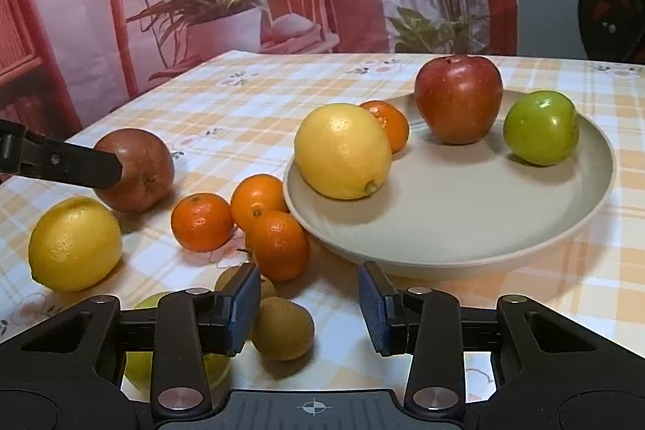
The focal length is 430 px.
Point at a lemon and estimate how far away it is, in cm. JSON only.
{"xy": [342, 151], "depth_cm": 23.6}
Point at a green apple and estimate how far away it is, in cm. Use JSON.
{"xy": [541, 128], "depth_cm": 22.2}
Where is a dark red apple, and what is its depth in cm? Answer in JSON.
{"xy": [138, 171], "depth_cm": 28.4}
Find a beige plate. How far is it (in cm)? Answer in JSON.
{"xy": [451, 229], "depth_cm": 21.7}
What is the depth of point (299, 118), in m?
0.403
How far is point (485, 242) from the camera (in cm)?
20.1
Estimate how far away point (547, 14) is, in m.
1.324
